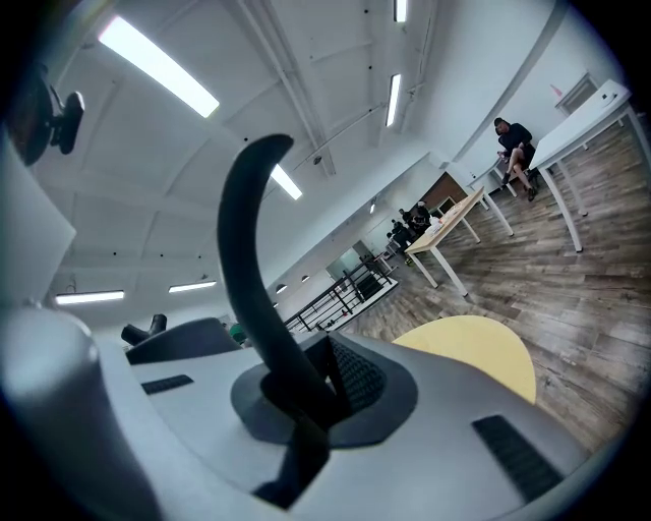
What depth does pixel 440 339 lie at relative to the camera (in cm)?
39.4

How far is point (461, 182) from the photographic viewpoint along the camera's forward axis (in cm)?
336.4

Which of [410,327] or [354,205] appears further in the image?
[354,205]

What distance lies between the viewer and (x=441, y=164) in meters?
3.489

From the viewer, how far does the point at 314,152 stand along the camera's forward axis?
7.953 feet

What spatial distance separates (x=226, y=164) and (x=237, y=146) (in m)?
0.391

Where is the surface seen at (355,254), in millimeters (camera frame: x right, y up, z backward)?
(1041, 92, -5397)

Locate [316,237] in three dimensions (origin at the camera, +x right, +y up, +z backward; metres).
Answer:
(-0.255, 0.542, -4.148)

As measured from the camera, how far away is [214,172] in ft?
7.082

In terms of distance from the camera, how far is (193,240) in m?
2.983

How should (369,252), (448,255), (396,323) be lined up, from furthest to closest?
(369,252), (448,255), (396,323)

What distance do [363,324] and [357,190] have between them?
10.887 feet

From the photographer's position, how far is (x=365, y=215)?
208.50 inches

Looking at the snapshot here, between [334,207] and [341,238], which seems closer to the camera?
[334,207]

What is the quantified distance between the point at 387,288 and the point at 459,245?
1.952m

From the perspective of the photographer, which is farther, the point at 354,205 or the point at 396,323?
the point at 354,205

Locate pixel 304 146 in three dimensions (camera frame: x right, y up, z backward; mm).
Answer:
(-457, 2366, -2830)

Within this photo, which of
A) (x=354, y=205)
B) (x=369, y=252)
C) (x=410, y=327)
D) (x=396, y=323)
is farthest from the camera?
(x=369, y=252)

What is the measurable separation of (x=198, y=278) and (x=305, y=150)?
441.7 centimetres

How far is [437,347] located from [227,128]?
10.334 ft

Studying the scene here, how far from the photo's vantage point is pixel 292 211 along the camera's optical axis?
4.241 m

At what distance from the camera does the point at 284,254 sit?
4328mm

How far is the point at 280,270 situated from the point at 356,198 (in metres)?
2.928
